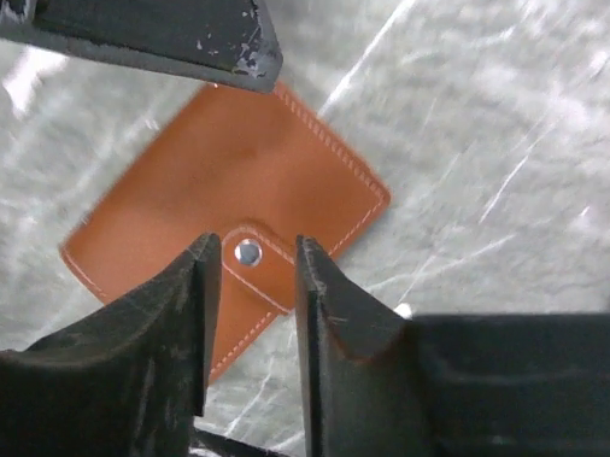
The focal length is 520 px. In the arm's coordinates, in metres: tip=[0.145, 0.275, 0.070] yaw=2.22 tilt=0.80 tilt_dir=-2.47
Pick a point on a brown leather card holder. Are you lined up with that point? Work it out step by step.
Brown leather card holder: pixel (233, 187)
Spot straight below the gripper: (265, 227)
Error right in the image ≈ -0.012 m
Error up in the image ≈ 0.014 m
Image right, in the arm's axes = (cos(yaw), sin(yaw)) = (cos(2.22), sin(2.22)) = (-0.605, 0.797)
Image up, in the arm's axes = (-sin(yaw), cos(yaw)) = (-0.797, -0.605)
Move = error right × image right + error up × image up = -0.012 × (-0.605, 0.797) + 0.014 × (-0.797, -0.605) = (-0.004, -0.018) m
Goal = tip + move = (0.145, 0.275) + (-0.004, -0.018) = (0.141, 0.257) m
Distance to move = √((-0.004)² + (-0.018)²) = 0.018 m
Lined up (within 0.02 m)? 0.018 < 0.02, so yes
